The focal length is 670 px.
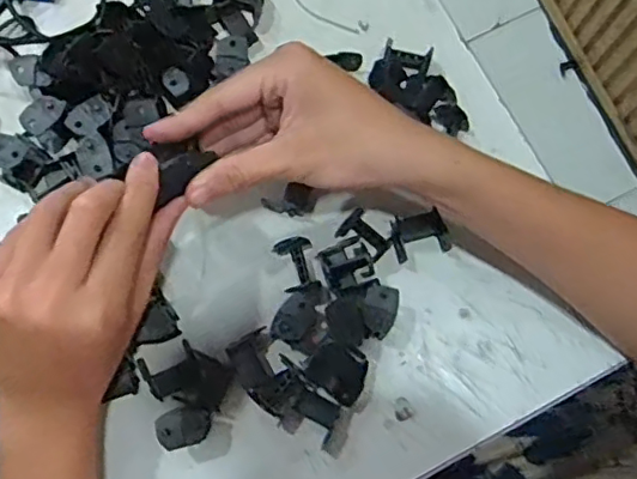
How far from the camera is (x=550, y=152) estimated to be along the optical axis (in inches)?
56.42

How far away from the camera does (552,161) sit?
55.92 inches

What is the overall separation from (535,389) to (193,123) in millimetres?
261

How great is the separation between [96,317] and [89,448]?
0.293 ft

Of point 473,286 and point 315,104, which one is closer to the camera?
point 315,104

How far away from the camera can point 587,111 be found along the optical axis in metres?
1.38

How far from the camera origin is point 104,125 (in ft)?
1.36

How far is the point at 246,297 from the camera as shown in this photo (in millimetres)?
426

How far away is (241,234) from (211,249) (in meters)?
0.02

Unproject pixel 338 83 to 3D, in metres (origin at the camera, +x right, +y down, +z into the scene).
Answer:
(0.010, -0.081, 0.348)

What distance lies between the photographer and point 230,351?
399mm

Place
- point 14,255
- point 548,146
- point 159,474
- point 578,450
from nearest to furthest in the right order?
point 14,255, point 159,474, point 578,450, point 548,146

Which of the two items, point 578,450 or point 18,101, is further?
point 578,450

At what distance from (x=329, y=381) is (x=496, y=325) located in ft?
0.37

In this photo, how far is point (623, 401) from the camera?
0.64m

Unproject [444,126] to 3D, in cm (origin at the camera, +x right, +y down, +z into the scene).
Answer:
(8.4, -7.5, 44.7)

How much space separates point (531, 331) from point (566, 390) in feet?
0.14

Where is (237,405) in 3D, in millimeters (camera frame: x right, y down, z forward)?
(-49, 100, 406)

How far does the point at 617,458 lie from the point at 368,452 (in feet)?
1.10

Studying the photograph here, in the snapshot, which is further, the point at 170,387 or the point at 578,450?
the point at 578,450

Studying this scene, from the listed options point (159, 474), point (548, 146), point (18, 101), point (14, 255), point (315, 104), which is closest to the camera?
point (14, 255)

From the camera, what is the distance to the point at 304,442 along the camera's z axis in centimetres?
40.4

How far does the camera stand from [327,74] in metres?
0.35
